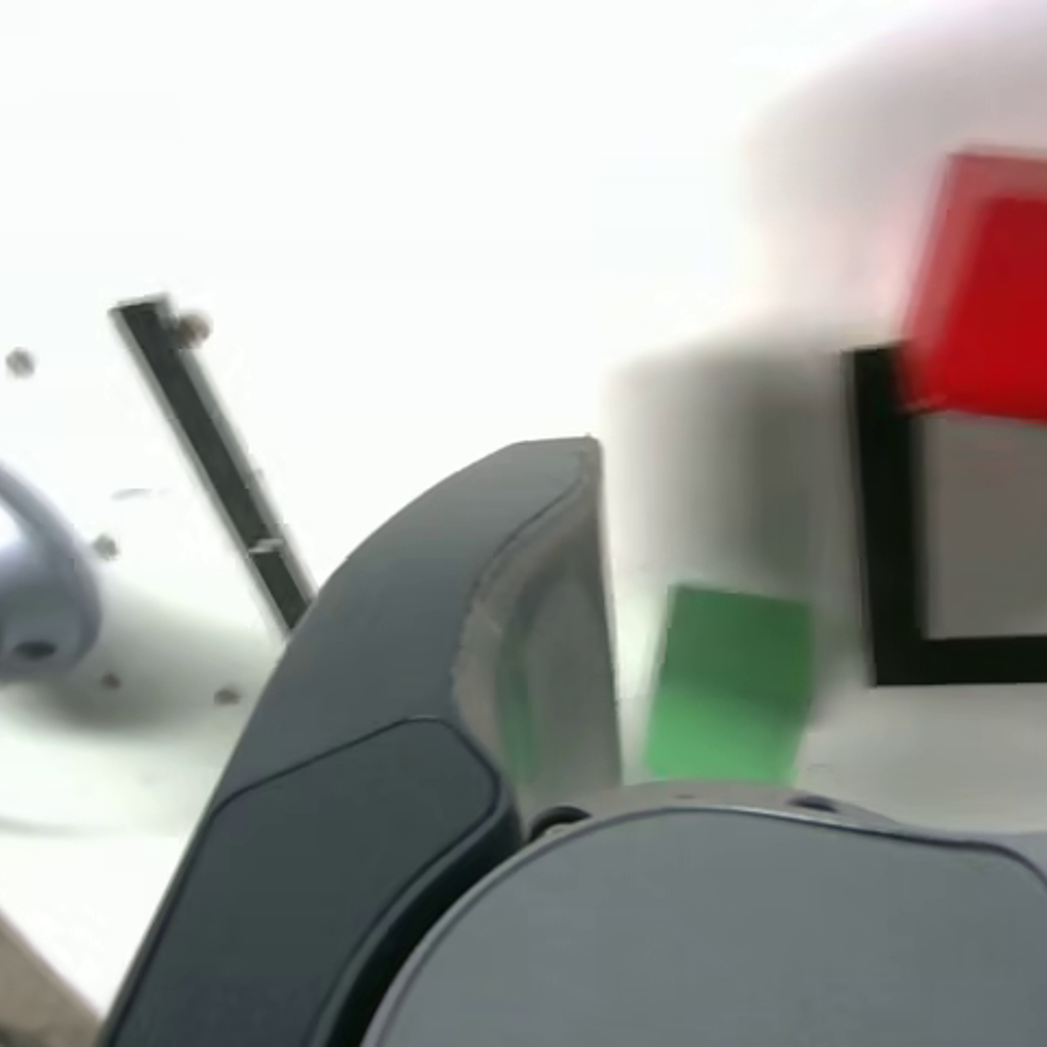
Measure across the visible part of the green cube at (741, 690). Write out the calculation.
Physical span ≈ 3.8 cm
Endpoints: (654, 679), (810, 699)
Span in pixels = sqrt((810 - 654)^2 + (699 - 679)^2) = 157 px
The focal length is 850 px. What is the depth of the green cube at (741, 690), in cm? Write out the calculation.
Distance = focal length * physical span / span in pixels = 850 * 3.8 / 157 = 20.6 cm
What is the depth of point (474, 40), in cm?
17.6
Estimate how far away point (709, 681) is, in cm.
21.4
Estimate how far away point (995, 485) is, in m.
0.207
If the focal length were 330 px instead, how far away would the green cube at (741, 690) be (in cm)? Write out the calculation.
Distance = focal length * physical span / span in pixels = 330 * 3.8 / 157 = 8.0 cm
